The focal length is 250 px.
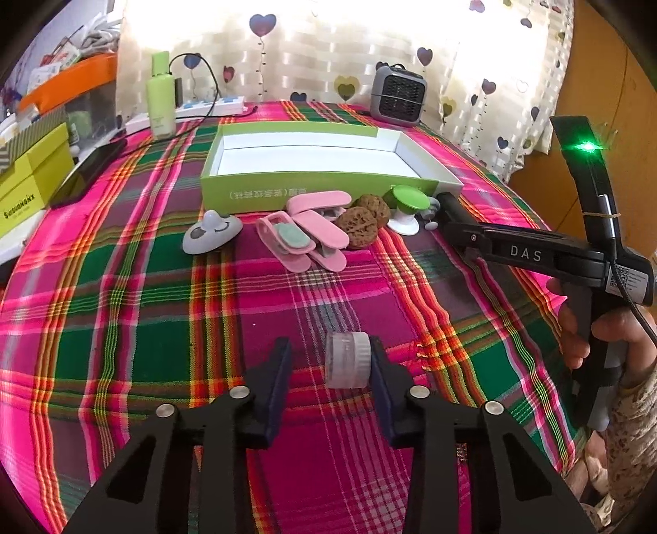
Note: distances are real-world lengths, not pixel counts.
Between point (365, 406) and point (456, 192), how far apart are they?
0.215m

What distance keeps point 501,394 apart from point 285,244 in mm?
166

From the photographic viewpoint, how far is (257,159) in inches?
9.94

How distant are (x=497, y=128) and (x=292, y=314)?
1.023 meters

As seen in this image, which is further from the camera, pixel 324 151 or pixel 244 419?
pixel 324 151

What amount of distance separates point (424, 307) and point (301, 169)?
0.185 meters

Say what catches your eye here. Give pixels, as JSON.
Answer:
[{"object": "small clear jar", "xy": [348, 360]}]

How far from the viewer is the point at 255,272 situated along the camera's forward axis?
0.155 meters

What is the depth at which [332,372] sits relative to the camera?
10.8 centimetres

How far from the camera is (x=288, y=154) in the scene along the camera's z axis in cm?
26.8

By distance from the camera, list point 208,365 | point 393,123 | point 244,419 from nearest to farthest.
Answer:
1. point 244,419
2. point 208,365
3. point 393,123

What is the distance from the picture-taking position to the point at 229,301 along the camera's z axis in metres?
0.139

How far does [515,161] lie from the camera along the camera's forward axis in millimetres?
731

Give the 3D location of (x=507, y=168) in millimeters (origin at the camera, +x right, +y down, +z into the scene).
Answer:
(722, -449, 759)

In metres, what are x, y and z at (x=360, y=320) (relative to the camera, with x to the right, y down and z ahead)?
(0.018, 0.023, 0.144)

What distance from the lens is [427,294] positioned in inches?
6.44

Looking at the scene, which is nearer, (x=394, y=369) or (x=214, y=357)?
(x=394, y=369)

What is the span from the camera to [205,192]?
0.163 meters
